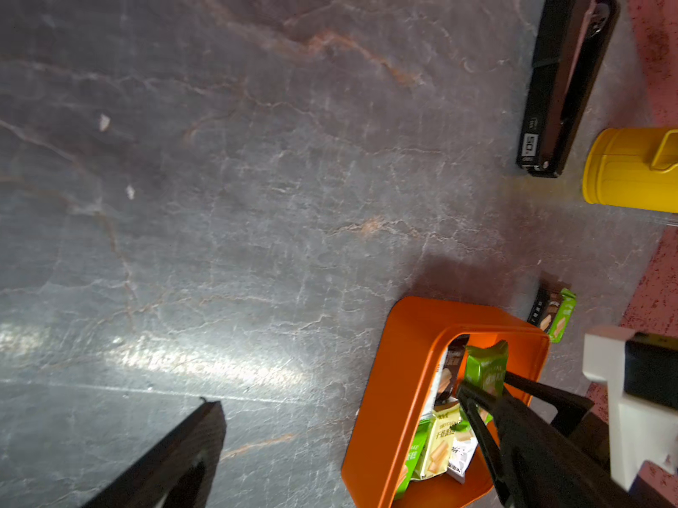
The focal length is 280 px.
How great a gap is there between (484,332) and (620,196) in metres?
0.28

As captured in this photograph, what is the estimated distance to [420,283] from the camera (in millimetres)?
256

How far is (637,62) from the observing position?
0.34 metres

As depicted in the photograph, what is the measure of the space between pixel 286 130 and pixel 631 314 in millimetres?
857

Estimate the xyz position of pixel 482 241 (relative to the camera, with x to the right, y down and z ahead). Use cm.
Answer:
(14.7, -1.2, 28.2)

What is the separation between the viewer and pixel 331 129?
181mm

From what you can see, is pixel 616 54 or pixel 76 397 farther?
pixel 616 54

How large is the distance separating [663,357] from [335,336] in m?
0.20

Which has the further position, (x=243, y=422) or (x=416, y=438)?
(x=416, y=438)

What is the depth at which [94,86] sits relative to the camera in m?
0.13

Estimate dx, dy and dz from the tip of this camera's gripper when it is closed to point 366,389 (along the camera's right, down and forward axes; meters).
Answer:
(0.018, 0.064, 0.161)

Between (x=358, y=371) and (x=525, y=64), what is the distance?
29.9 cm

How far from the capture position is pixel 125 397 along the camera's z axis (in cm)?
16.8

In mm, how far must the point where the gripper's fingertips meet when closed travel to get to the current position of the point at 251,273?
113

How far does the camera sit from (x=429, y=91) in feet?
0.68

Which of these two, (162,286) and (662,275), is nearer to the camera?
(162,286)

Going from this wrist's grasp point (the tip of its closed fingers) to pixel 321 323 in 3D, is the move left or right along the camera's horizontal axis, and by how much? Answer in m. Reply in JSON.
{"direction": "left", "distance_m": 0.020}

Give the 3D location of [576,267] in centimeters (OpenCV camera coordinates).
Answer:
(36.2, 1.9, 40.6)

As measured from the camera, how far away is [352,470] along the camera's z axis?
0.838 feet

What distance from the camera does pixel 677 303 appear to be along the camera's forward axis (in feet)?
1.82

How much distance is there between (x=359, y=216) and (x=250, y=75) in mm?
103

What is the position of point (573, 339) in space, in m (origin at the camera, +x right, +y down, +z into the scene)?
(0.414, 0.141, 0.473)

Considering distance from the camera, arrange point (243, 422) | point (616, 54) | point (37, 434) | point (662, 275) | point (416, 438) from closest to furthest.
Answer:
1. point (37, 434)
2. point (243, 422)
3. point (416, 438)
4. point (616, 54)
5. point (662, 275)

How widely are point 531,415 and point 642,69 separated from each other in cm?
52.4

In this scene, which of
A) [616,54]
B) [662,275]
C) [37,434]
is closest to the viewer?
[37,434]

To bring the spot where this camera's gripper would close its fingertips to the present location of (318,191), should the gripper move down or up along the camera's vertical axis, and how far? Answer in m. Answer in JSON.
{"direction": "up", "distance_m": 0.088}

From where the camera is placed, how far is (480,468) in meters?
0.33
